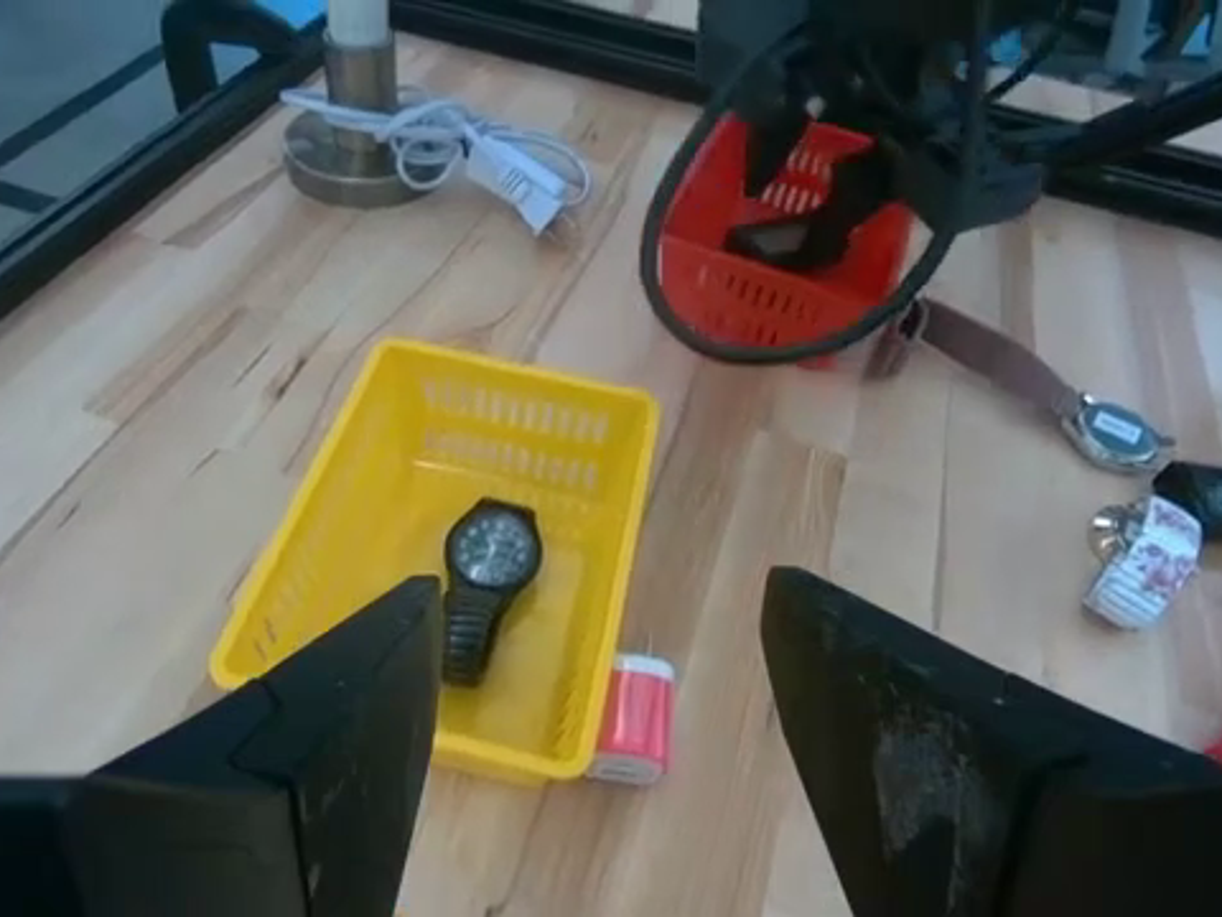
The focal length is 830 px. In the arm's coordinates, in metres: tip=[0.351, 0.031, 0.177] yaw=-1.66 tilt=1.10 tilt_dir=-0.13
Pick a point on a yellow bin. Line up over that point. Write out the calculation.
Yellow bin: at (467, 429)
Going straight down, the gripper lands: below the image
Gap right in the image ≈ -0.029 m
Gap up in the image ≈ 0.184 m
Image right, in the arm's axes = (cos(yaw), sin(yaw)) = (cos(-1.66), sin(-1.66)) = (-0.089, -0.996)
Image up, in the arm's axes = (-sin(yaw), cos(yaw)) = (0.996, -0.089)
Move = gap right × image right + gap up × image up = -0.029 × (-0.089, -0.996) + 0.184 × (0.996, -0.089) = (0.186, 0.013) m
Target = tip + move = (0.351, 0.031) + (0.186, 0.013) = (0.537, 0.044) m
Distance to move = √(0.186² + 0.013²) = 0.186 m
Lined up already (within 0.02 m)? 0.186 ≥ 0.02, so no
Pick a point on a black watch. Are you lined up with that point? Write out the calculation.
Black watch: at (495, 546)
Going straight down, the gripper lands: below the image
Gap right in the image ≈ -0.015 m
Gap up in the image ≈ 0.131 m
Image right, in the arm's axes = (cos(yaw), sin(yaw)) = (cos(-1.66), sin(-1.66)) = (-0.089, -0.996)
Image up, in the arm's axes = (-sin(yaw), cos(yaw)) = (0.996, -0.089)
Move = gap right × image right + gap up × image up = -0.015 × (-0.089, -0.996) + 0.131 × (0.996, -0.089) = (0.132, 0.003) m
Target = tip + move = (0.351, 0.031) + (0.132, 0.003) = (0.483, 0.034) m
Distance to move = √(0.132² + 0.003²) = 0.132 m
Lined up (within 0.02 m)? 0.132 ≥ 0.02, so no
